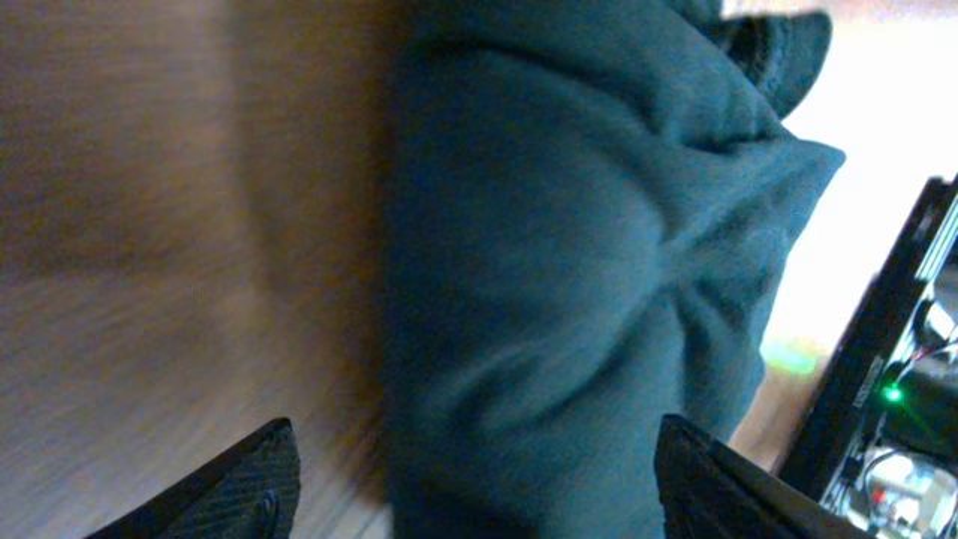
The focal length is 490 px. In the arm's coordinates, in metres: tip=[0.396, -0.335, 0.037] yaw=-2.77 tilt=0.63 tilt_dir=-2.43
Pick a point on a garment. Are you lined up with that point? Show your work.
Garment: at (606, 181)
Where the gripper would land if it went straight down: (424, 396)
Error right in the picture ≈ 0.041 m
Error up in the picture ≈ 0.048 m
Picture right, in the arm's axes = (cos(yaw), sin(yaw)) = (cos(-2.77), sin(-2.77)) = (-0.932, -0.363)
Picture up, in the arm's axes = (-sin(yaw), cos(yaw)) = (0.363, -0.932)
Move = error right · picture right + error up · picture up = 0.041 · (-0.932, -0.363) + 0.048 · (0.363, -0.932) = (-0.021, -0.060) m
Target = tip + move = (0.396, -0.335) + (-0.021, -0.060) = (0.375, -0.395) m
Length of the move = √((-0.021)² + (-0.060)²) = 0.064 m
Lined up (within 0.02 m)? 0.064 ≥ 0.02, so no
